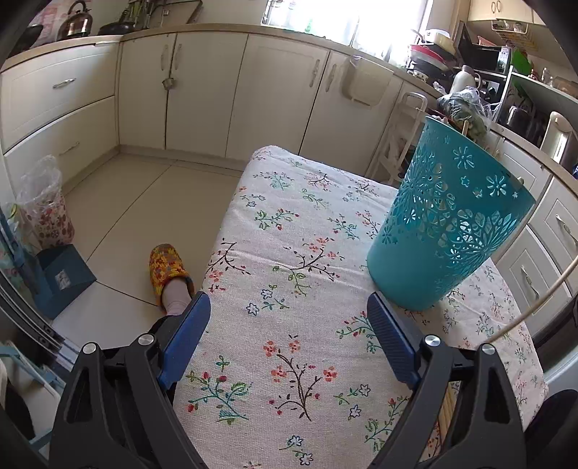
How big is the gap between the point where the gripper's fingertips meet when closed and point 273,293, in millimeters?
42

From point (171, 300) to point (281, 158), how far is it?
1.330ft

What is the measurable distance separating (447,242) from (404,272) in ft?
0.168

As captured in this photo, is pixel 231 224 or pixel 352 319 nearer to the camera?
pixel 352 319

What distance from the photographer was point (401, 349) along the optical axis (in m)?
0.072

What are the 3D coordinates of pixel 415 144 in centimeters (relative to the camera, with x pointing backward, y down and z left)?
(-90.4, -44.3, -63.3)

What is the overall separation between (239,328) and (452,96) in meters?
1.109

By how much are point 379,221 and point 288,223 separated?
0.142m

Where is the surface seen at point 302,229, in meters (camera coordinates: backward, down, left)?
(-0.238, -0.005, -0.015)

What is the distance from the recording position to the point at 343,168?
1108mm

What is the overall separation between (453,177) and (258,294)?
0.547 ft

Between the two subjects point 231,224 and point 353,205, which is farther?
point 353,205

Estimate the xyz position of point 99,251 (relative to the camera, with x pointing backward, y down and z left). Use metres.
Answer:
(-0.577, 0.061, 0.664)

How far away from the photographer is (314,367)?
13.1 centimetres

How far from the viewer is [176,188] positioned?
0.932 metres

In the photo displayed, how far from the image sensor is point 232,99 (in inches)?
34.94

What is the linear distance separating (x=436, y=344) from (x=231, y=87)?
1.115m

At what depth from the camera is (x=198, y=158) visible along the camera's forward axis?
1.107 m

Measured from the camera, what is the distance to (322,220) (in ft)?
0.854

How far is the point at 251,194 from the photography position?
257mm

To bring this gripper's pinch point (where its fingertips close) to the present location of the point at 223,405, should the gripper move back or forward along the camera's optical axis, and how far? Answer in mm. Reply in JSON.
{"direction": "back", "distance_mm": 35}

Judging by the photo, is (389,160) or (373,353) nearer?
(373,353)

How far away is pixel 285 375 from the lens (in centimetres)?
12.2

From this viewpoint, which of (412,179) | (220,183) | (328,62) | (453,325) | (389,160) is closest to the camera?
(412,179)

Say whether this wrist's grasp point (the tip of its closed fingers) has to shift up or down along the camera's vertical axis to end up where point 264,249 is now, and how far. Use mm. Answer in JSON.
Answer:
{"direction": "up", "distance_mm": 22}

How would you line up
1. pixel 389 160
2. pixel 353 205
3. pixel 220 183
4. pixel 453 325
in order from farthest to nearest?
pixel 220 183 > pixel 389 160 > pixel 353 205 > pixel 453 325

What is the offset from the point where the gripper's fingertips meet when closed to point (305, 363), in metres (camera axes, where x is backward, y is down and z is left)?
(-0.001, 0.052, -0.012)
